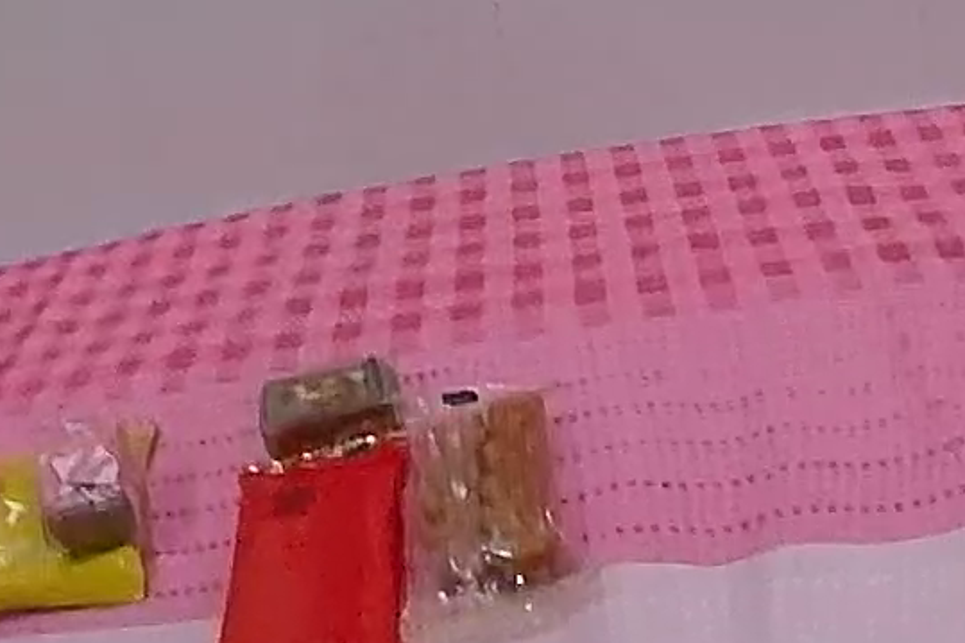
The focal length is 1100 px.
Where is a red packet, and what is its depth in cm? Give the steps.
Pixel: (323, 532)
Endpoints: (230, 576), (402, 572)
Apparent span = sqrt((402 - 230)^2 + (576 - 572)^2) = 172 px
True span ≈ 5.5 cm
Distance from the camera = focal length * true span / apparent span = 1100 * 5.5 / 172 = 35.2 cm
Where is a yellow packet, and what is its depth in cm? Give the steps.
Pixel: (15, 565)
Endpoints: (35, 456), (45, 608)
Apparent span = sqrt((45 - 35)^2 + (608 - 456)^2) = 152 px
True span ≈ 5.4 cm
Distance from the camera = focal length * true span / apparent span = 1100 * 5.4 / 152 = 39.1 cm
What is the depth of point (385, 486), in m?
0.363
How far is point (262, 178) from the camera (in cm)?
58.0
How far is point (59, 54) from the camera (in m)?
0.547
